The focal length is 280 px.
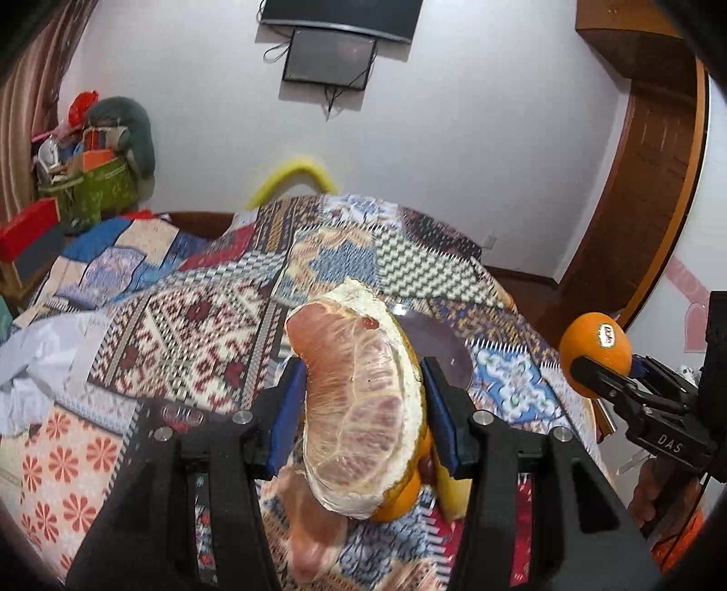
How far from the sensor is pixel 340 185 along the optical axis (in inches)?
55.42

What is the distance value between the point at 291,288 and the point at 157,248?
23.54 inches

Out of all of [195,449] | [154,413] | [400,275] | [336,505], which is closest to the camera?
[195,449]

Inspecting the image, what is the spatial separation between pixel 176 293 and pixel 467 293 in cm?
48.4

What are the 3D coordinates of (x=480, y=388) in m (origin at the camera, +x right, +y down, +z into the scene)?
(0.143, 0.117, 0.309)

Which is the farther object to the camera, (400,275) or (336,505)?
(400,275)

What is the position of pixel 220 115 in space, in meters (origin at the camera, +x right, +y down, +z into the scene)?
(-0.722, -0.895, 1.056)

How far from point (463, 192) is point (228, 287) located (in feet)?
4.970

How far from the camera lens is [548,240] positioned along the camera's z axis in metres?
1.801

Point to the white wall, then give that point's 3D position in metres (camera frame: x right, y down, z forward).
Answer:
(454,159), at (0.505, -0.751, 1.380)

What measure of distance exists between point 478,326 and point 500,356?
6.9cm

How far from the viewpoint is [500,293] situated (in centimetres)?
64.3

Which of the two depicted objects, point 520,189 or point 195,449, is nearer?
point 195,449

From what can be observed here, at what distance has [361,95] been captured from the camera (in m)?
1.124

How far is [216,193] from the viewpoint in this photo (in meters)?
1.307

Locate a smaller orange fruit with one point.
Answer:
(402, 500)

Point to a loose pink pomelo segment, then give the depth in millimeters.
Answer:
(309, 522), 146 millimeters

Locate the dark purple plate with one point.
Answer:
(435, 345)

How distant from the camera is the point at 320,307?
0.430ft

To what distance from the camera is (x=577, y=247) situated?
69.19 inches

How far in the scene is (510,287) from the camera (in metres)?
1.869

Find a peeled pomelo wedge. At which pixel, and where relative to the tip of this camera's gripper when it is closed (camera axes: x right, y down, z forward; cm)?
(358, 409), offset (-0.2, 0.8, -3.3)
